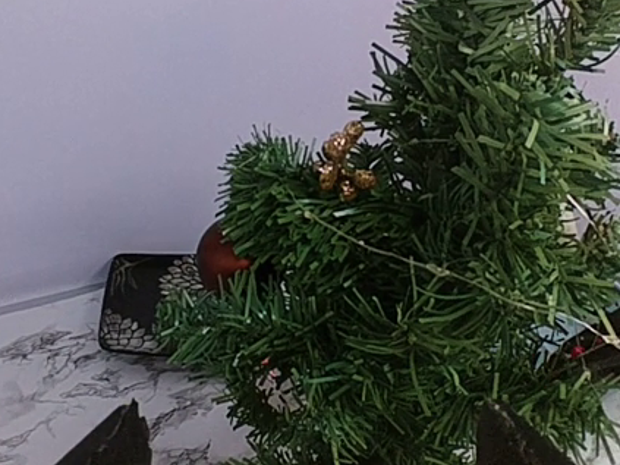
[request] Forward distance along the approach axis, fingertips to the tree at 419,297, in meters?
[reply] Approximately 0.059 m
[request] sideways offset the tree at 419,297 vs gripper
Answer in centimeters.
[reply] Right 3.5 cm
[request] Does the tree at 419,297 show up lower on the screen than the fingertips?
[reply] No
